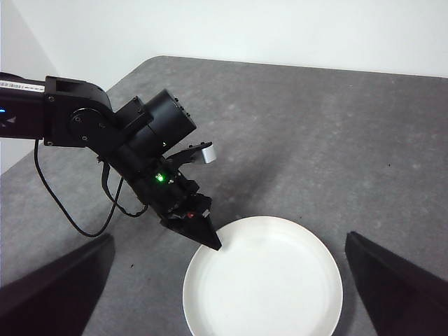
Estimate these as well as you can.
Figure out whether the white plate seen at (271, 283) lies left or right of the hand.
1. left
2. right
2.
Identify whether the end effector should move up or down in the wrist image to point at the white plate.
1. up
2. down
2.
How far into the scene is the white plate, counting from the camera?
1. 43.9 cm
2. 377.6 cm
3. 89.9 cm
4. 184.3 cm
1.
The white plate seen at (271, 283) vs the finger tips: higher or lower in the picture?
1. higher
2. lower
2.
